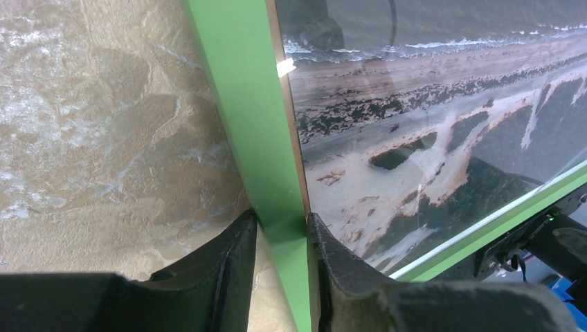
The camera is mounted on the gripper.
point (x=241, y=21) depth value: 9 centimeters
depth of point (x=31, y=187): 10 centimeters
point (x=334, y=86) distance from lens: 12 centimeters
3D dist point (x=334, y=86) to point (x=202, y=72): 5 centimeters
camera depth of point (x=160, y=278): 7 centimeters
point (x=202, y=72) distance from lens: 10 centimeters
